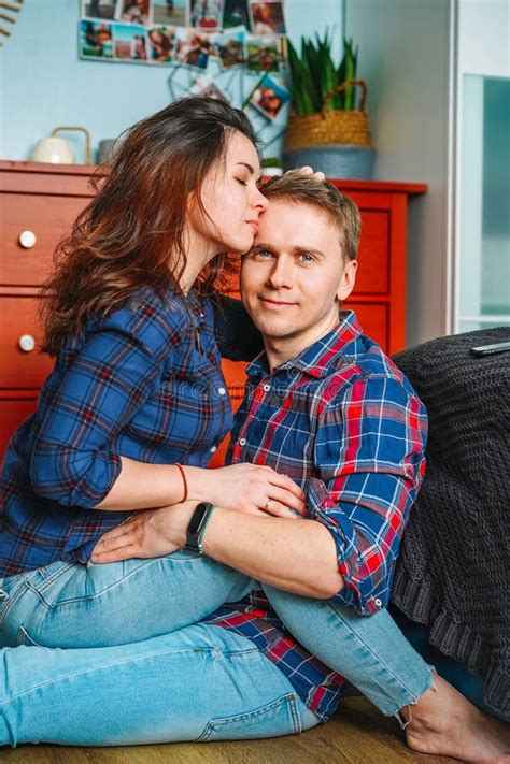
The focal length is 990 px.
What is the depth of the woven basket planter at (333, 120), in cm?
281.8
